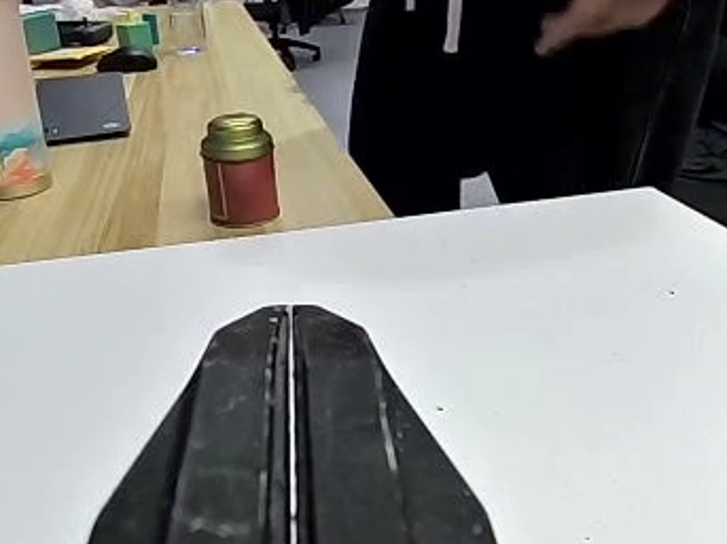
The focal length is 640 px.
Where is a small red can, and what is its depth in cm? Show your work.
Pixel: (236, 147)
Opposite edges: (206, 173), (273, 166)
Size in the image = sqrt((273 - 206)**2 + (173 - 166)**2) = 67 px
Physical size ~ 5.1 cm
Depth = focal length * physical size / size in the image = 640 * 5.1 / 67 = 48.7 cm
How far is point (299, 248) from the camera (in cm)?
42.8
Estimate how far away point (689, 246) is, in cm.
40.0
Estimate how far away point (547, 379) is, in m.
0.29
